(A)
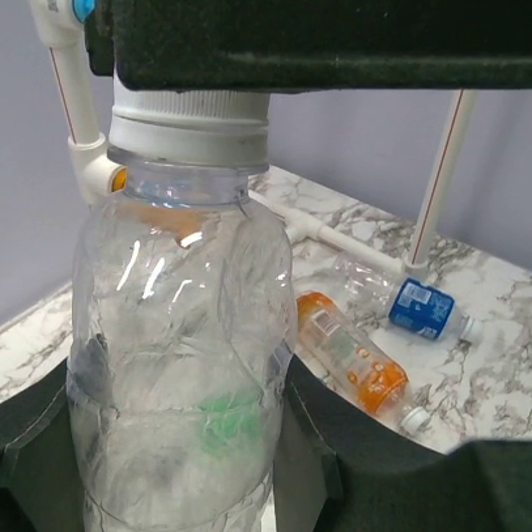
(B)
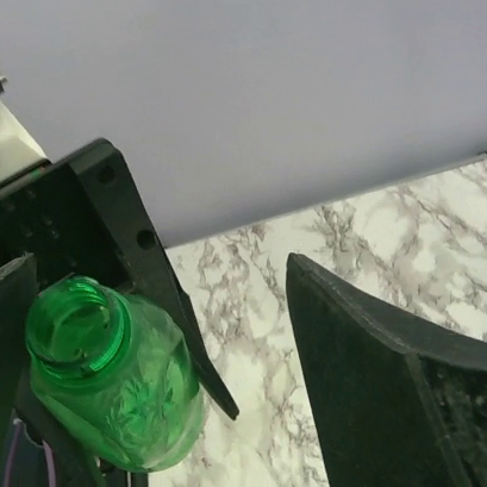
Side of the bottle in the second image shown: left.
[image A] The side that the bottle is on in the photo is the right.
